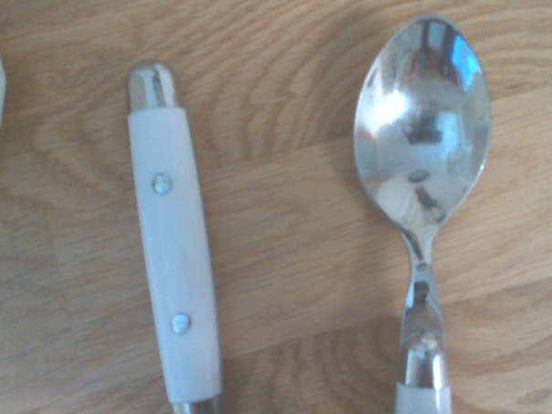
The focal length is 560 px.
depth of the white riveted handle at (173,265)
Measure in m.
0.135
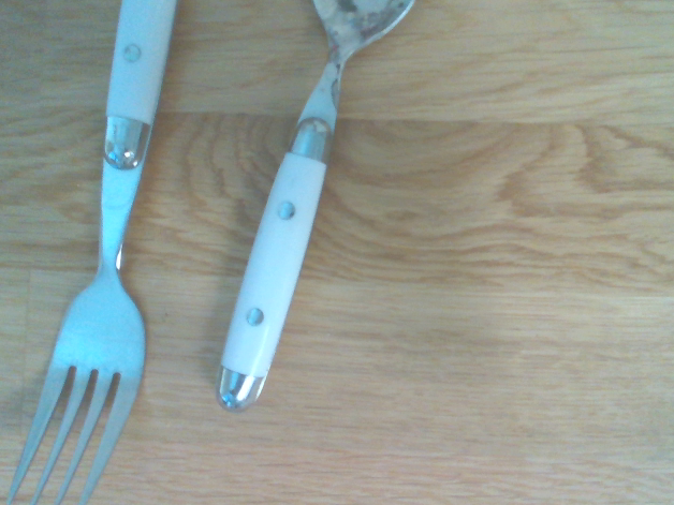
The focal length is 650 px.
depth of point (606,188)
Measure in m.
0.200
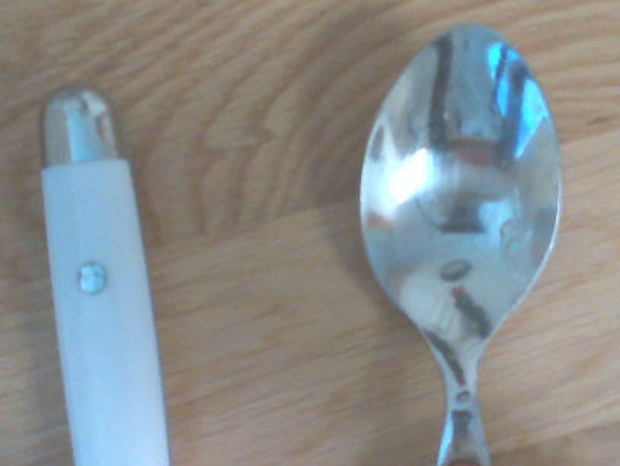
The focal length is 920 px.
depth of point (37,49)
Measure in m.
0.167
